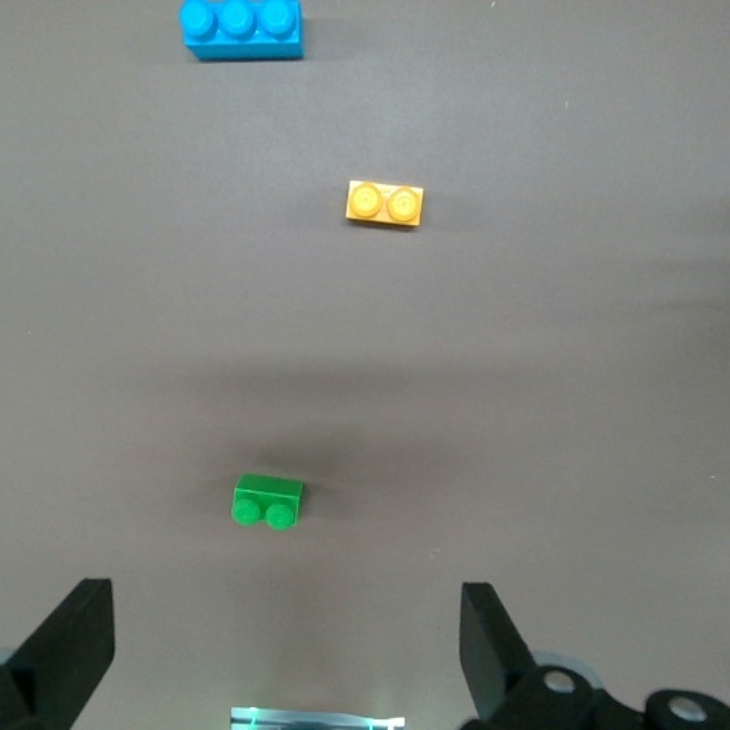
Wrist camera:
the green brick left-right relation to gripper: Left.
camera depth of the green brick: 0.559 metres.
